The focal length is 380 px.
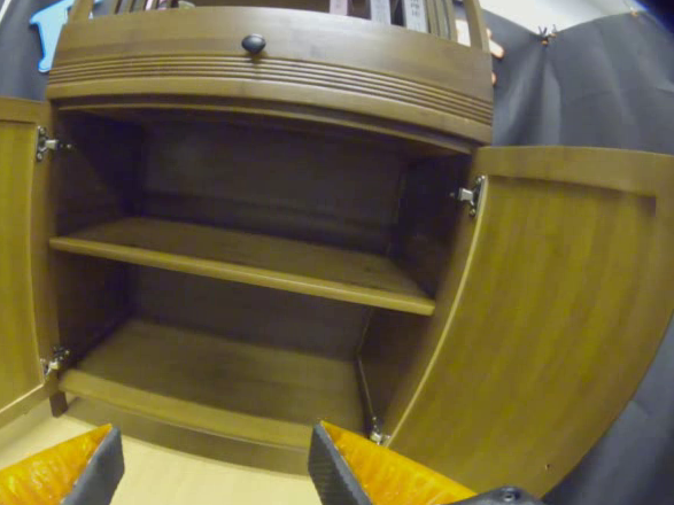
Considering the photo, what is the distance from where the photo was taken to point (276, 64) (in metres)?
0.240

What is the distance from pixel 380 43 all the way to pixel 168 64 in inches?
6.46

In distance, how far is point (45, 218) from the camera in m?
0.260

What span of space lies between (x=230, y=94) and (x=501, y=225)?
219 mm

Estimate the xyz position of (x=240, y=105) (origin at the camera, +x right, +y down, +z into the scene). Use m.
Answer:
(-0.063, -0.127, 0.249)

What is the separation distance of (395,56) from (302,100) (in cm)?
8.6

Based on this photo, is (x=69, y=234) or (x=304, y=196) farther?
(x=304, y=196)

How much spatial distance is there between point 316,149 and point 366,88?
20.8 centimetres

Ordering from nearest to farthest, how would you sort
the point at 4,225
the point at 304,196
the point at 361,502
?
the point at 361,502 → the point at 4,225 → the point at 304,196

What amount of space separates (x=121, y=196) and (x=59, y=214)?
12.3 centimetres

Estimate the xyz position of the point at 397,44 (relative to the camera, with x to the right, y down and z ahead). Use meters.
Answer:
(0.063, -0.181, 0.242)

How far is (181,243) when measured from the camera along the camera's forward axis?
0.333 m

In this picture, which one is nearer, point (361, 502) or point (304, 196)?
point (361, 502)

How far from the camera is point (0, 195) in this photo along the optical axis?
0.645 ft

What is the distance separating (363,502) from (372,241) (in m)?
0.418

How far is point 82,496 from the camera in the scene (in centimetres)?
6.3

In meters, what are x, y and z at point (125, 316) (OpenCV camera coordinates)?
(-0.309, 0.105, 0.469)

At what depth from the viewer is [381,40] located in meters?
0.241

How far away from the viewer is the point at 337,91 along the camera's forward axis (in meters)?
0.247

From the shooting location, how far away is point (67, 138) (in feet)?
0.878

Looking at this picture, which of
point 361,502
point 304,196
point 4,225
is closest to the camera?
point 361,502

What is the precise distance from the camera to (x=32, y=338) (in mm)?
257
